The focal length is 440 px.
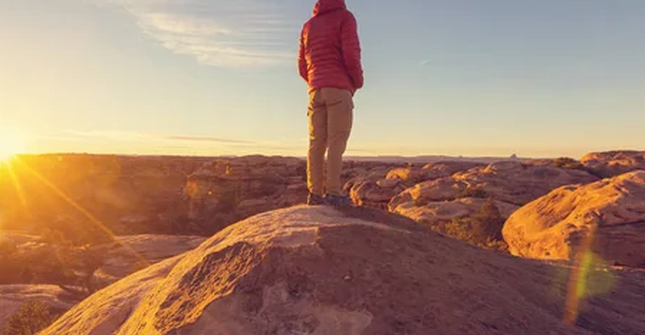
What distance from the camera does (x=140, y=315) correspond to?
309 cm

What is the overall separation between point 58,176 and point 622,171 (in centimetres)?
4545

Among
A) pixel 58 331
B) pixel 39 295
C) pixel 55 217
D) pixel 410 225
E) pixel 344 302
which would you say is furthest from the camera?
pixel 55 217

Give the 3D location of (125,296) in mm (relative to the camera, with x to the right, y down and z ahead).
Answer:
(-1727, 1134, 3730)

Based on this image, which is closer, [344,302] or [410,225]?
[344,302]

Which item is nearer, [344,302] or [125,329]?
[344,302]

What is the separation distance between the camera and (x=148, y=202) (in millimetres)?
36913

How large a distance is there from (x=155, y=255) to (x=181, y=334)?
44.8ft

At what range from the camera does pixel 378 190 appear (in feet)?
87.3

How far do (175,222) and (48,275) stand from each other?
1737 centimetres

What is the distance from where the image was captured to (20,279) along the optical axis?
45.2 feet

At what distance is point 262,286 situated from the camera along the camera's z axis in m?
2.71

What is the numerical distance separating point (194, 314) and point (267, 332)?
1.64ft

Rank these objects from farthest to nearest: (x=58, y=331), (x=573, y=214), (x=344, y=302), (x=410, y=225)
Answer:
(x=573, y=214), (x=410, y=225), (x=58, y=331), (x=344, y=302)

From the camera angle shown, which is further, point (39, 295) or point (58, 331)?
point (39, 295)

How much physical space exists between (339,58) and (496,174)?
19901 millimetres

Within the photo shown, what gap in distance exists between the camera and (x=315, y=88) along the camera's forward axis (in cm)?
512

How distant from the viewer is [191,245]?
1627 cm

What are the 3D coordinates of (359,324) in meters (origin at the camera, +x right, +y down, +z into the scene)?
(0.20, 0.87, 2.45)

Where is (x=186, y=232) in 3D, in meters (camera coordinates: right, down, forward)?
(-9.53, 4.51, 29.95)

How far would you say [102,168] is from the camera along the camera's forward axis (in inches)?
1730

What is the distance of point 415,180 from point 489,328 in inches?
1039

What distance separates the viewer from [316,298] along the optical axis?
8.59ft
